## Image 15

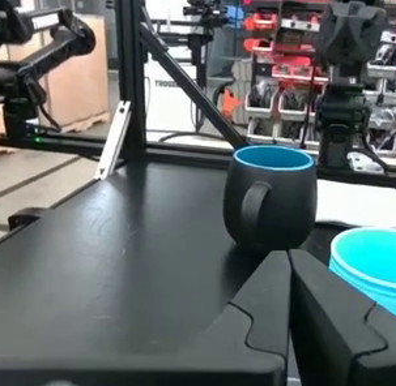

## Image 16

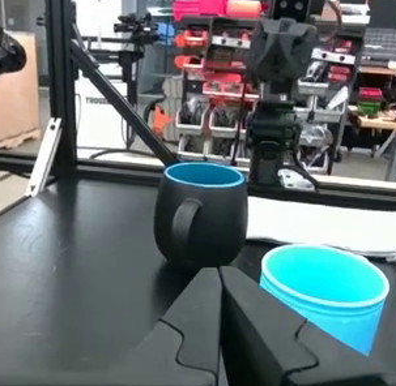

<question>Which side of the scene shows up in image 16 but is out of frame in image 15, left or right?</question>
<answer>right</answer>
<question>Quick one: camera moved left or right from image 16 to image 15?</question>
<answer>left</answer>
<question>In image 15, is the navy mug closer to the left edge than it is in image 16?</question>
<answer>no</answer>
